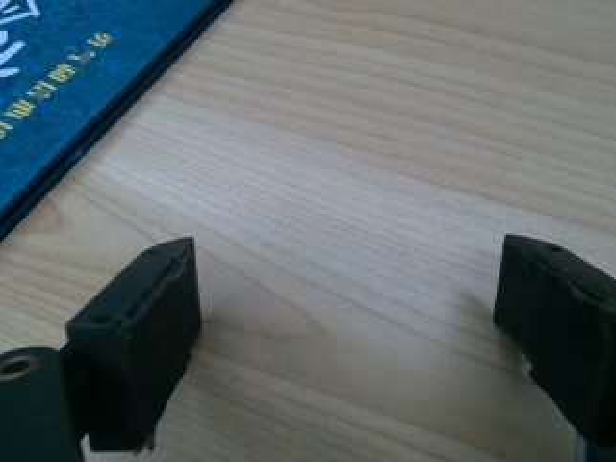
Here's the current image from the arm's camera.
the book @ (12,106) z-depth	142 millimetres
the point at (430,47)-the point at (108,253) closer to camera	the point at (108,253)
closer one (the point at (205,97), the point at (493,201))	the point at (493,201)
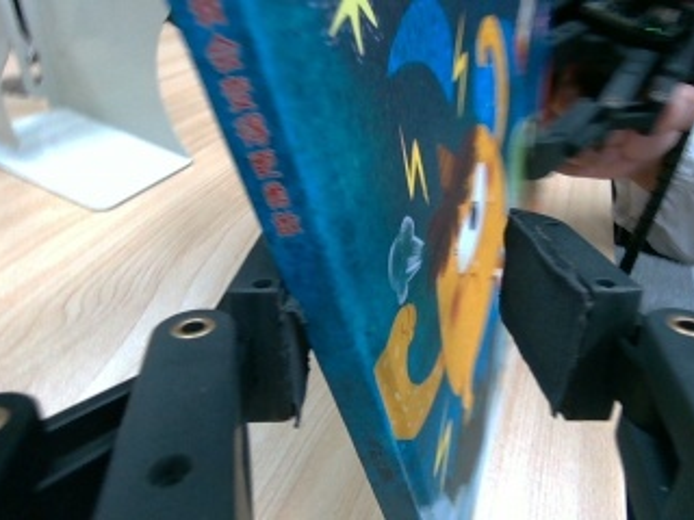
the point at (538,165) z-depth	200 millimetres
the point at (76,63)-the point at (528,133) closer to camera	the point at (528,133)
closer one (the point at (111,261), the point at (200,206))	the point at (111,261)
